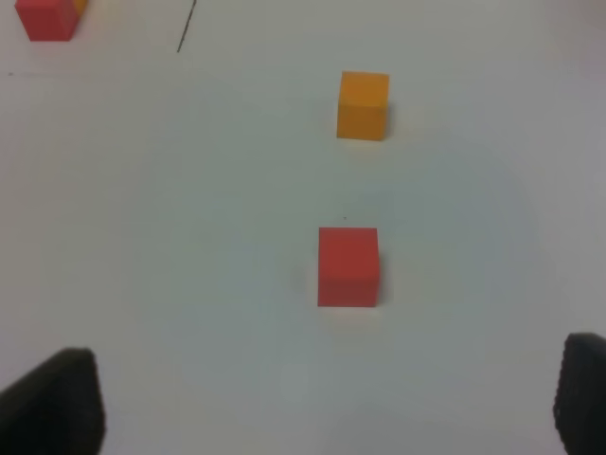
- more distant: pixel column 568, row 298 or the orange cube at pixel column 363, row 105: orange cube at pixel column 363, row 105
- pixel column 374, row 198 camera depth (mm): 464
- the red cube at pixel column 347, row 265 depth value (mm): 372
- pixel column 45, row 125 depth value (mm): 503
